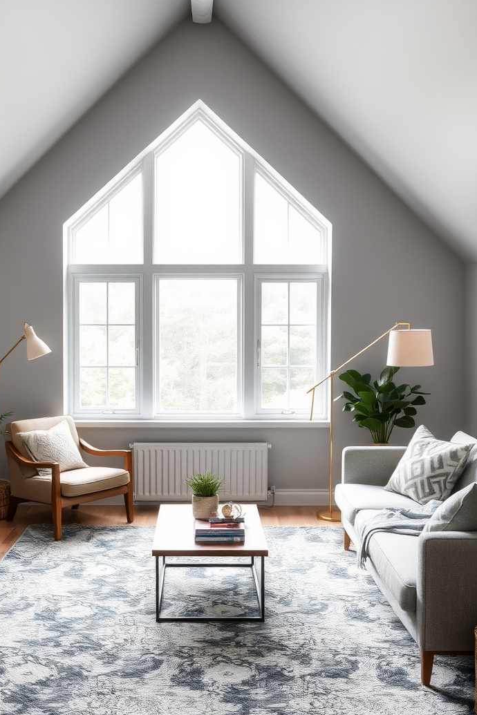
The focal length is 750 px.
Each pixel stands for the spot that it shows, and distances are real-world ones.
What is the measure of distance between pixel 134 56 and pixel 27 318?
229cm

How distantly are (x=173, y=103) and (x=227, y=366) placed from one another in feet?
7.39

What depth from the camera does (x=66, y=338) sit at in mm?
6344

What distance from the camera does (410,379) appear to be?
20.9ft

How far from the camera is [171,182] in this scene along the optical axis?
253 inches

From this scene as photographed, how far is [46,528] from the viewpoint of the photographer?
569cm

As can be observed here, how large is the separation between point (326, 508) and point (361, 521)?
189 centimetres

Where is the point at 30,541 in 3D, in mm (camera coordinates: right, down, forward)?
(-1504, 1327, 5336)

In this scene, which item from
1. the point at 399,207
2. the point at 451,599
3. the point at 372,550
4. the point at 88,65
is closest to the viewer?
the point at 451,599

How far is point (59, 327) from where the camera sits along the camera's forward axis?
621cm

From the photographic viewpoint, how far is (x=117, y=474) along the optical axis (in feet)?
18.5

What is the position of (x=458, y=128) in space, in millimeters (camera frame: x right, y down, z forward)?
(1208, -1262, 4161)

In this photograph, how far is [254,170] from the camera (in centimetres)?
639

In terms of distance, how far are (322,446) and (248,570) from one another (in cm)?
182

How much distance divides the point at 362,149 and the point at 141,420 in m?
2.86

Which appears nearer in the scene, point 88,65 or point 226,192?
point 88,65

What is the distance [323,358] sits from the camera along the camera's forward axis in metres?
6.50

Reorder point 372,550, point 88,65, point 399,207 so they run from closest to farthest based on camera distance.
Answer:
1. point 372,550
2. point 88,65
3. point 399,207

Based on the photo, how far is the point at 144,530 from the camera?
221 inches

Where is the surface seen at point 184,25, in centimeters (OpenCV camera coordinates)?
(-45, -273, 610)

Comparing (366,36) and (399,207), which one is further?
(399,207)

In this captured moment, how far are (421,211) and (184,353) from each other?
89.9 inches

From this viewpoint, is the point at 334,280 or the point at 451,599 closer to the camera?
the point at 451,599
